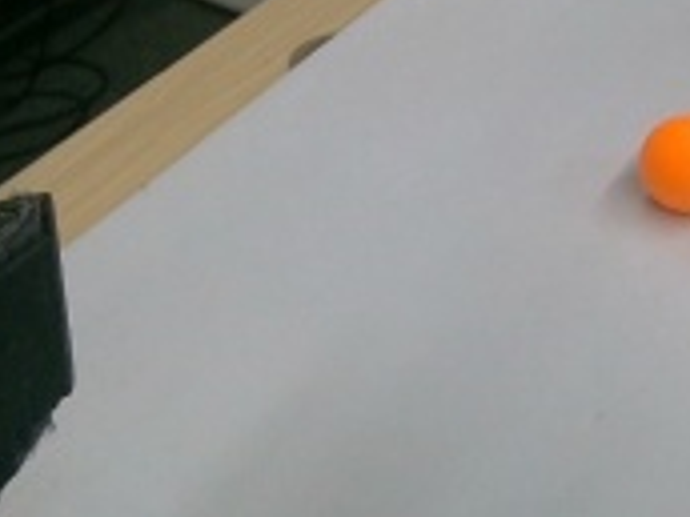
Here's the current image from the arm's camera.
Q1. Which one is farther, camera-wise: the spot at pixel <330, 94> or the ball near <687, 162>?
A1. spot at pixel <330, 94>

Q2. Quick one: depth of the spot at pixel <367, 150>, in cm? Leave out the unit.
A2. 42.9

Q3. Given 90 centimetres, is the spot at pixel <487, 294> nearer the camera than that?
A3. Yes.

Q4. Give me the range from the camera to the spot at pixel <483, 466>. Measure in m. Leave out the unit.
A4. 0.307

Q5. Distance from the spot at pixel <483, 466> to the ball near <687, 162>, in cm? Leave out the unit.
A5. 14.5

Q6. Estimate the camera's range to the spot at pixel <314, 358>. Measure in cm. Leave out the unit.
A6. 35.0

